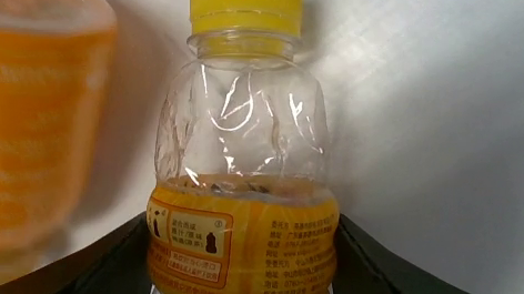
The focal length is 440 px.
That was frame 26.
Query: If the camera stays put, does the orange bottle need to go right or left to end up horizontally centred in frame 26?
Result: right
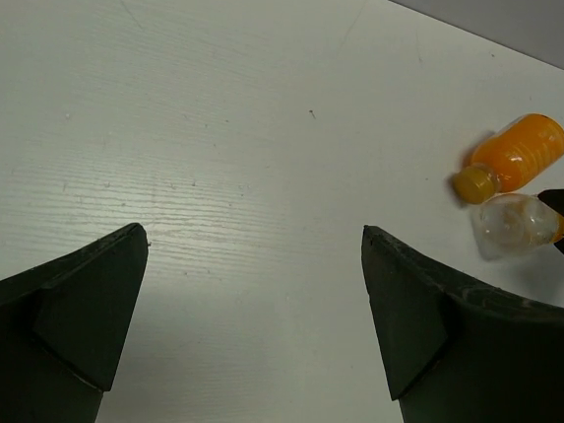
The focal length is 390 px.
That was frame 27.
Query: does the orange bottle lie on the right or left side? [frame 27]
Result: right
